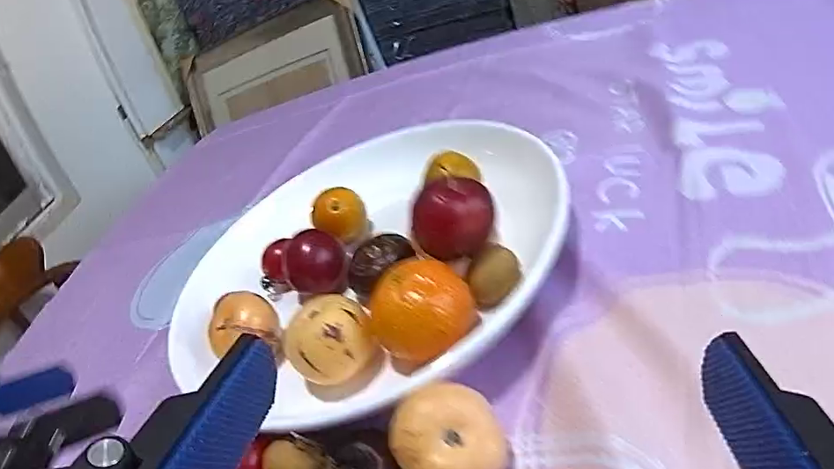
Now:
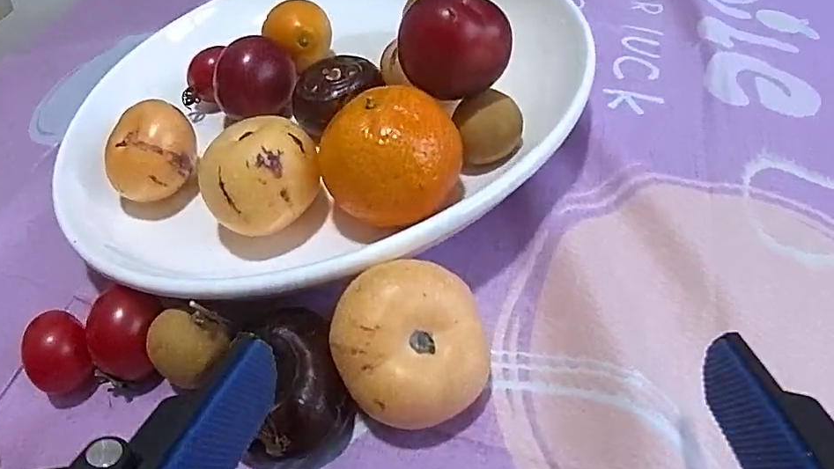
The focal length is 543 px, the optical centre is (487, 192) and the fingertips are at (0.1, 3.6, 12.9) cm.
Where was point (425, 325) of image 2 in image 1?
[452, 426]
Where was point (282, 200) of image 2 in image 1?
[347, 357]
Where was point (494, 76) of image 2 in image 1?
[485, 238]
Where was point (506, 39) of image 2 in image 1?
[489, 209]
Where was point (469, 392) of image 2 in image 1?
out of view
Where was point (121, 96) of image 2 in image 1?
[211, 288]
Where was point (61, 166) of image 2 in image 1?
[174, 351]
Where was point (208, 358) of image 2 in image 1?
out of view
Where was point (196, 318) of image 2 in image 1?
[297, 444]
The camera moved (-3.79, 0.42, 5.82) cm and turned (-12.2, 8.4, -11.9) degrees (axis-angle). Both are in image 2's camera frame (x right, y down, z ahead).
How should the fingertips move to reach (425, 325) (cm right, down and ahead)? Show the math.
Match in image 1: (452, 426)
Lens distortion: small
Without the rotation = (452, 426) rotated by (12.2, -8.4, 11.9) degrees = (341, 284)
Disparity in x = 341 − 425 = -84 px
Pixels from centre = 341 − 487 = -146 px
Depth = (focal length × move right − pixels from centre × move ahead) / disparity = (543 × (-3.79) − (-146) × 5.82) / (-84) = (-2057.97 − (-849.72)) / (-84) = -1208.25 / (-84) = 14.4 cm
Right of the camera = (x − centre x) × depth / focal length = (425 − 487) × 14.4 / 543 = -1.6 cm
Down from the camera = (y − centre y) × depth / focal length = (325 − 192) × 14.4 / 543 = 3.5 cm
Offset = (right, down, depth) − fingertips = (-1.6, 3.5, 14.4) − (0.1, 3.6, 12.9) = (-1.7, -0.1, 1.5) cm
Between the fingers? maybe
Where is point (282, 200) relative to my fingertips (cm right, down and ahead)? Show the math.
Match in image 1: (347, 357)
Lens distortion: small
Without the rotation = (347, 357) rotated by (12.2, -8.4, 11.9) degrees = (245, 202)
Disparity in x = 245 − 282 = -37 px
Pixels from centre = 245 − 487 = -242 px
Depth = (focal length × move right − pixels from centre × move ahead) / disparity = (543 × (-3.79) − (-242) × 5.82) / (-37) = (-2057.97 − (-1408.44)) / (-37) = -649.53 / (-37) = 17.6 cm
Right of the camera ≈ -7.0 cm
Down from the camera ≈ 0.3 cm
Offset = (right, down, depth) − fingertips = (-7.0, 0.3, 17.6) − (0.1, 3.6, 12.9) = (-7.1, -3.3, 4.7) cm
Between the fingers? no
